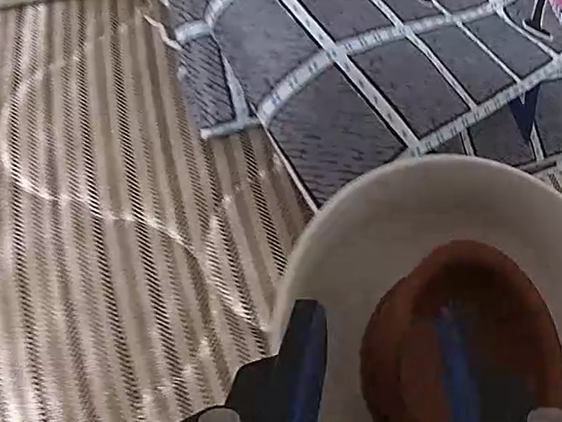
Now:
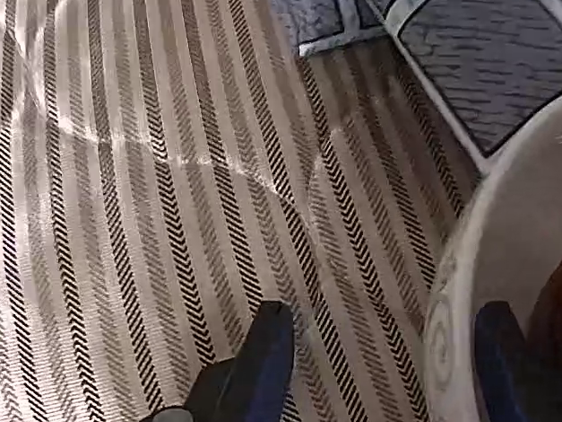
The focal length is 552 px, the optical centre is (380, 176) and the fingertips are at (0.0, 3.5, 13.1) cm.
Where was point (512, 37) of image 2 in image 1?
[345, 128]
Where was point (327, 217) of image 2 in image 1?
[219, 263]
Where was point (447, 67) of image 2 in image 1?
[298, 151]
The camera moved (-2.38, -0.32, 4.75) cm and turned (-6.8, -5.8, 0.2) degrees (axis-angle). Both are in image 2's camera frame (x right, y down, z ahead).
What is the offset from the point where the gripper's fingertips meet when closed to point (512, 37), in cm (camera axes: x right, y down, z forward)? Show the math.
In image 1: (345, 128)
Lens distortion: small
Corrected for the turn = (345, 128) rotated by (6.8, 5.8, -0.2) degrees = (401, 61)
Shift in x = 401 - 512 = -111 px
Pixels from centre = 401 - 380 = 21 px
Depth = (focal length * move right - pixels from centre * move ahead) / shift = (552 * (-2.38) - 21 * 4.75) / (-111) = (-1313.76 - 99.75) / (-111) = -1413.51 / (-111) = 12.7 cm
Right of the camera ~ 3.2 cm
Down from the camera ~ -3.3 cm
Offset = (right, down, depth) - fingertips = (3.2, -3.3, 12.7) - (0.0, 3.5, 13.1) = (3.2, -6.8, -0.4) cm
Between the fingers? no
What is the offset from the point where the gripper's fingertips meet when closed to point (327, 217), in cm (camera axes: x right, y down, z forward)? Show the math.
In image 1: (219, 263)
Lens distortion: too large to triangulate
Depth by eye ~ 15.1 cm
Right of the camera = (x - centre x) * depth / focal length = (327 - 380) * 15.1 / 552 = -1.4 cm
Down from the camera = (y - centre y) * depth / focal length = (217 - 176) * 15.1 / 552 = 1.1 cm
Offset = (right, down, depth) - fingertips = (-1.4, 1.1, 15.1) - (0.0, 3.5, 13.1) = (-1.4, -2.4, 2.0) cm
Between the fingers? no
